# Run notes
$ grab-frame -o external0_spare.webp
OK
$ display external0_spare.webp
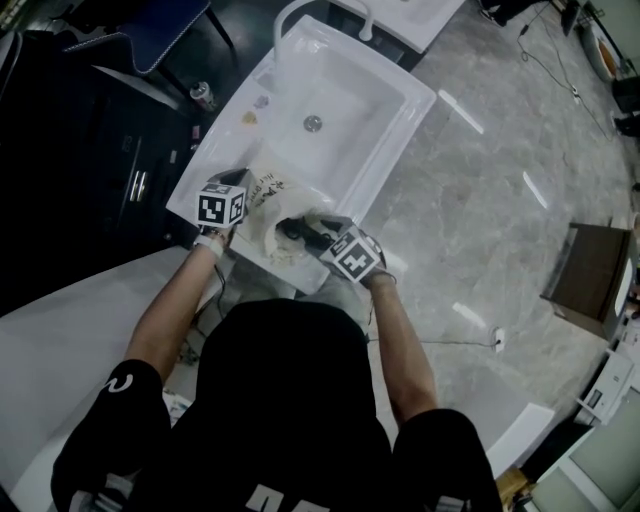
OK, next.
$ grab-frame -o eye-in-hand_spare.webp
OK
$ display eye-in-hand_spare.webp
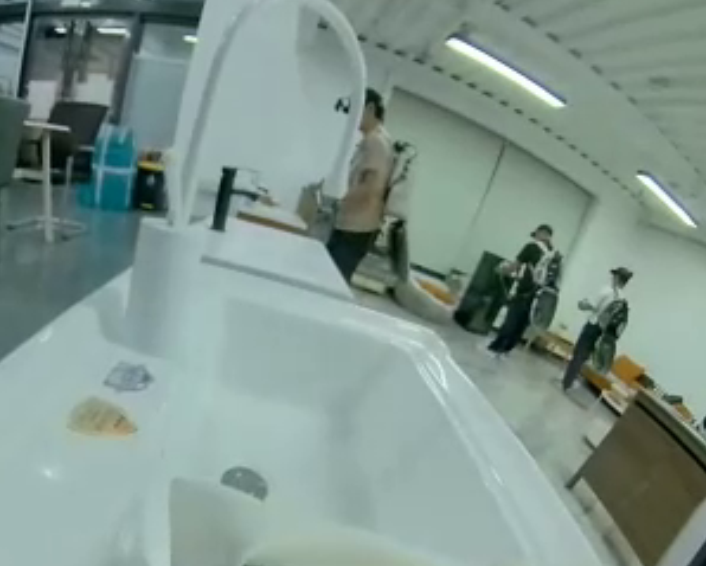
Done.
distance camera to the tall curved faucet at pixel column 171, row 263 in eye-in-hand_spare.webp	0.26 m
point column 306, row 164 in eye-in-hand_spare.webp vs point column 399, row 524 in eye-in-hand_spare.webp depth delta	4.14 m
